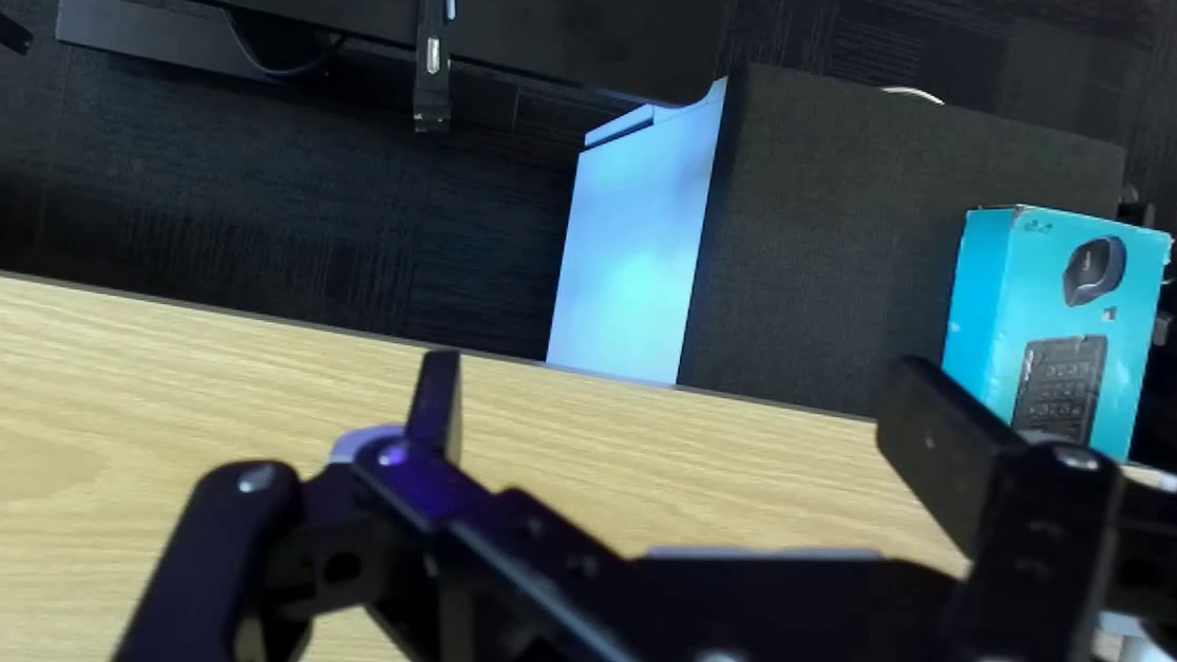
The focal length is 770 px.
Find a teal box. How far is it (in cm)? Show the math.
Position in the image: (1061, 315)
Edges: (949, 305), (1150, 347)
Span in pixels = √((1150 − 949)² + (347 − 305)²) = 205 px
True span ≈ 20.1 cm
Distance = focal length × true span / span in pixels = 770 × 20.1 / 205 = 75.5 cm
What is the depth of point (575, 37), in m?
0.465
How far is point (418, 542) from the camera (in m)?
0.100
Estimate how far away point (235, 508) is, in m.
0.101
